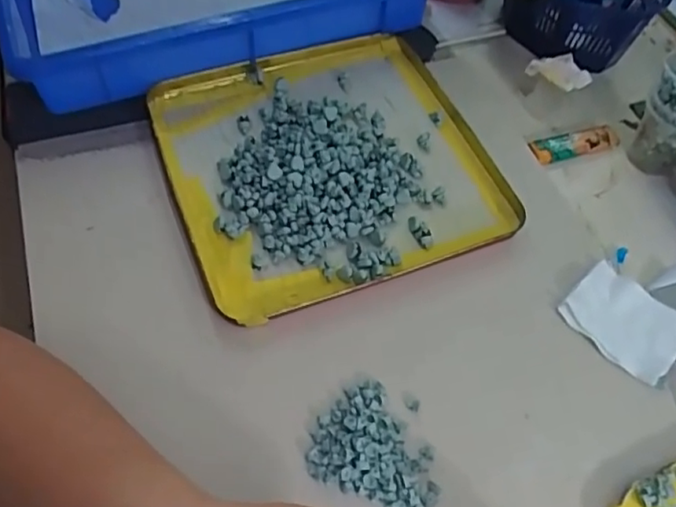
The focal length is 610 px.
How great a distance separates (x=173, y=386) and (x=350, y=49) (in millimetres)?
354

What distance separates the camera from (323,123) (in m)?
0.492

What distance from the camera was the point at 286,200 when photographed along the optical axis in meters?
0.456

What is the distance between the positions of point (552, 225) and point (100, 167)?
359 mm

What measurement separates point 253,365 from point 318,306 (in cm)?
5.9

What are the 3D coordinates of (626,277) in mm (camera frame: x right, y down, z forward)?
(214, 18, 455)

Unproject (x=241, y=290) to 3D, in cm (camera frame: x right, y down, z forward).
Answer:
(-6.6, 2.5, 41.8)

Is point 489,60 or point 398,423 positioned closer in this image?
point 398,423

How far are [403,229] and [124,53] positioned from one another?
9.96 inches

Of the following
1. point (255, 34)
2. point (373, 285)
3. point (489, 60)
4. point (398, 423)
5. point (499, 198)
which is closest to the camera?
point (398, 423)

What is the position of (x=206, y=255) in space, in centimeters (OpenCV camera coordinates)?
(-9.3, 0.2, 43.6)

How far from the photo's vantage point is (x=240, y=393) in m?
0.396

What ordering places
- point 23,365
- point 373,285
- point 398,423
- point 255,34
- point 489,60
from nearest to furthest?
point 23,365
point 398,423
point 373,285
point 255,34
point 489,60

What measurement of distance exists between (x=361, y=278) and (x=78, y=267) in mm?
207

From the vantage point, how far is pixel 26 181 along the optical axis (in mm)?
485

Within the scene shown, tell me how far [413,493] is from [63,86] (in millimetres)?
408

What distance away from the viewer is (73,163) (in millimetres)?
500

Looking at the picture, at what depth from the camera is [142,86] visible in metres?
0.525

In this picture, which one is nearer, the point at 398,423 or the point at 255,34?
the point at 398,423

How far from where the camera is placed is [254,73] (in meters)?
0.557

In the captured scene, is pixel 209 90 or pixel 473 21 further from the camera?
pixel 473 21

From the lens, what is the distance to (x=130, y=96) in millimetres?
529

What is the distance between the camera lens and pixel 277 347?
1.338 ft
